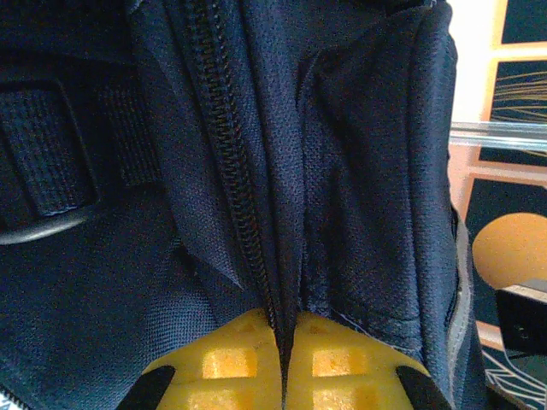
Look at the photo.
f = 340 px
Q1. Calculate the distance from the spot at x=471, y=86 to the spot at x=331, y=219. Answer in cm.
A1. 70.4 centimetres

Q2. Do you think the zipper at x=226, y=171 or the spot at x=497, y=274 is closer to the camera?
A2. The zipper at x=226, y=171

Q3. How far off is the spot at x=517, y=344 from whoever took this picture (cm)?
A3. 16.7 centimetres

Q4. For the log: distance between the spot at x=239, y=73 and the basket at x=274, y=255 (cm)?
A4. No basket in this image

